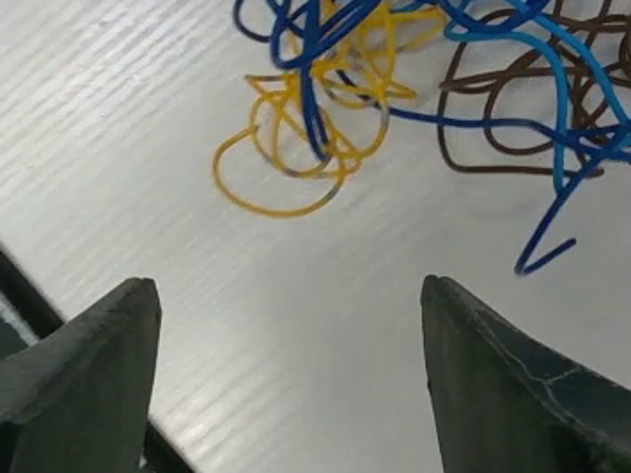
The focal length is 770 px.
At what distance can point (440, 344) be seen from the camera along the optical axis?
0.130m

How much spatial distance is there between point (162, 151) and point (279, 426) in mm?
82

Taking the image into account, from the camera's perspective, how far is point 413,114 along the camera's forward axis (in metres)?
0.199

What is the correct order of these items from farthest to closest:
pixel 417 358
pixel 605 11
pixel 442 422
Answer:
1. pixel 417 358
2. pixel 605 11
3. pixel 442 422

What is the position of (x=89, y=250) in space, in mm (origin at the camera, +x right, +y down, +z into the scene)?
(-62, 4, 207)

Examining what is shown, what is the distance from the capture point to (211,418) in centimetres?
21.5

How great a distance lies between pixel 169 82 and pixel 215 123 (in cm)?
1.6

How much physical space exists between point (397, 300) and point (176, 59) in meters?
0.087

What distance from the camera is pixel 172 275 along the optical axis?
208 millimetres

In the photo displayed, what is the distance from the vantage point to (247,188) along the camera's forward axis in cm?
20.4

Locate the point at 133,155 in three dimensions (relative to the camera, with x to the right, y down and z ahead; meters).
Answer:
(-0.049, -0.022, 0.202)

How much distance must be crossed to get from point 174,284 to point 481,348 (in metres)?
0.121

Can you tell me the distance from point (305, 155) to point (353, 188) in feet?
0.051

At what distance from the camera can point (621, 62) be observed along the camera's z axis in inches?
7.61

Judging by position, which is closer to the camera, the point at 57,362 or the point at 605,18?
the point at 57,362

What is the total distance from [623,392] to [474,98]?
0.118 metres

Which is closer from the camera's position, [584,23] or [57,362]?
[57,362]

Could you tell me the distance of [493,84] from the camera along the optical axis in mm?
196

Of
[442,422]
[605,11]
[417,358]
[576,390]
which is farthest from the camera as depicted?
[417,358]

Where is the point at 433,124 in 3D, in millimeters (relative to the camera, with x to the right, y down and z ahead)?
(30, -29, 199)

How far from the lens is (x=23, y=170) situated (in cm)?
20.4

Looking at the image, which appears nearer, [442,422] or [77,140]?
[442,422]

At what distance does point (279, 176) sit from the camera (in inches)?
7.98
